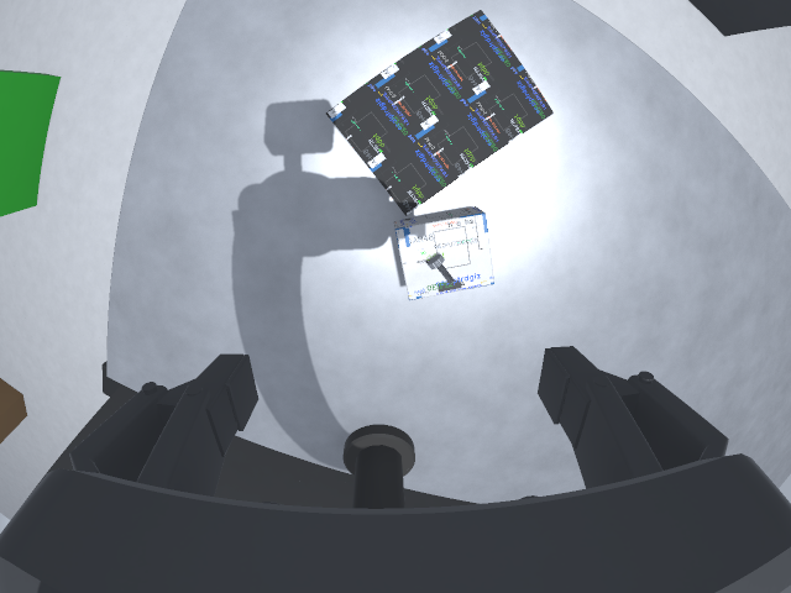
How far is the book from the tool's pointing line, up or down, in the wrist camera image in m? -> Up 0.107 meters
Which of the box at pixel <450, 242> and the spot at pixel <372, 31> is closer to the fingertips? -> The box
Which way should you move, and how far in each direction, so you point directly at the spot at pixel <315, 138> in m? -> Left 0.072 meters; up 0.083 meters
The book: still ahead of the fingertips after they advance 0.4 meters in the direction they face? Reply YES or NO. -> NO
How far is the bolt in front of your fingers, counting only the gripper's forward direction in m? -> 0.211 meters
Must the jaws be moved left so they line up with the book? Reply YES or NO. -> NO
